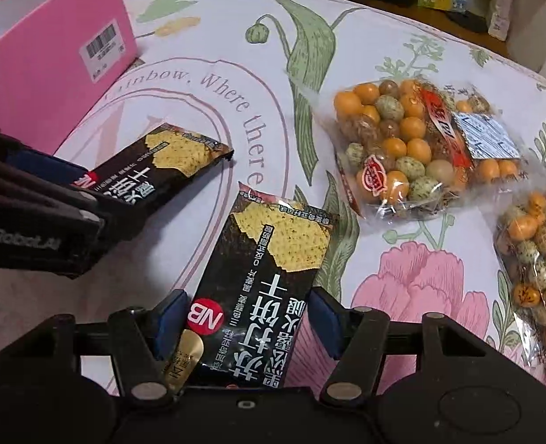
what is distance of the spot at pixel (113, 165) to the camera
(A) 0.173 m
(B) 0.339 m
(A)
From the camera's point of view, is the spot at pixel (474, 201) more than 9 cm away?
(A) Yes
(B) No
(A)
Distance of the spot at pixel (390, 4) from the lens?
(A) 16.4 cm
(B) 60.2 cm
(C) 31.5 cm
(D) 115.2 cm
(D)
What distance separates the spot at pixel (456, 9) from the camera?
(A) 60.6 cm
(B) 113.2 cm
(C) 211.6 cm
(B)
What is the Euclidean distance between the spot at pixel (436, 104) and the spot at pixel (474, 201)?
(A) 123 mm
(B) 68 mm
(B)
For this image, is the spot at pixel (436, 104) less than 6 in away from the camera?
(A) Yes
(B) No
(B)
